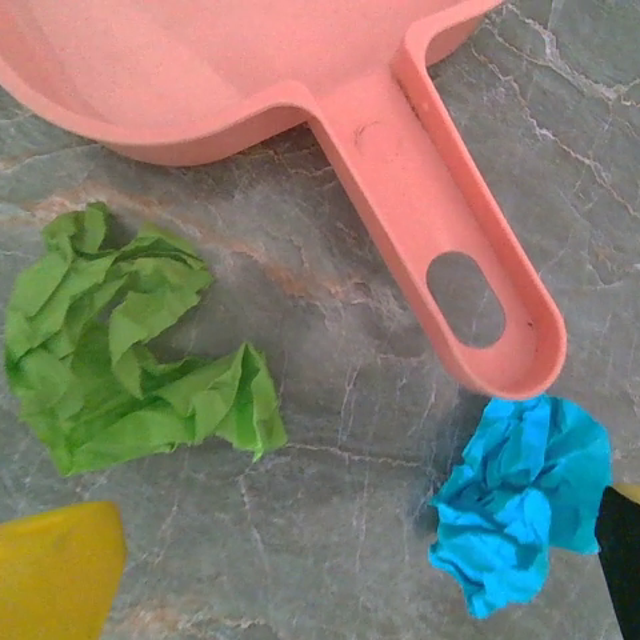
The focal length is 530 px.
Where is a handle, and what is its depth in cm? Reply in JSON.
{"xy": [388, 136], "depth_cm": 11.8}
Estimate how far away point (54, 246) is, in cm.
11.6
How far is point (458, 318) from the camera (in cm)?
15.4
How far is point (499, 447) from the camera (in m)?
0.141
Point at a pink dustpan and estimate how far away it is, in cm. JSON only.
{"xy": [184, 83], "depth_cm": 13.8}
